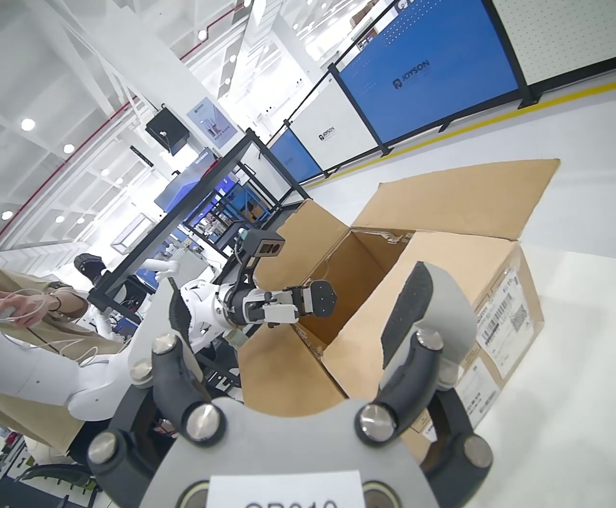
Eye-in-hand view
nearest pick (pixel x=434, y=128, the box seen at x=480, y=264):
the box seen at x=480, y=264
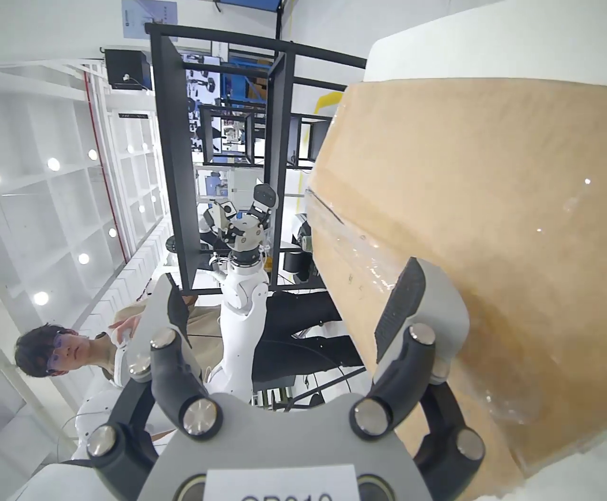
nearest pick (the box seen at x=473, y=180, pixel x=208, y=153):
the box seen at x=473, y=180
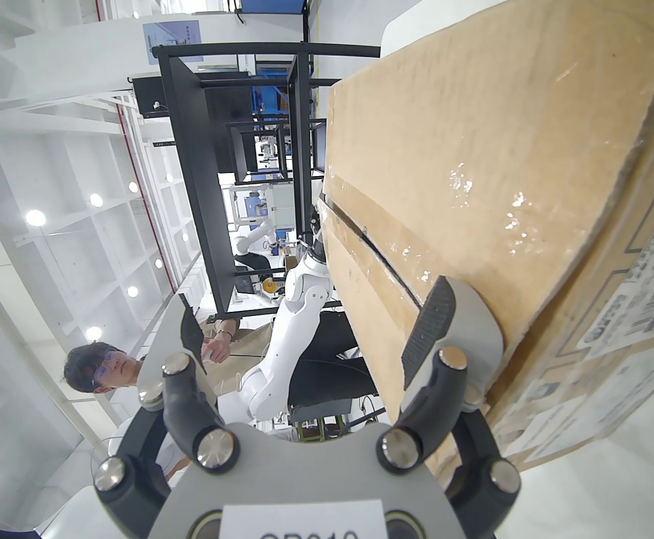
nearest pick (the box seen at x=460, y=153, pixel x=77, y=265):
the box seen at x=460, y=153
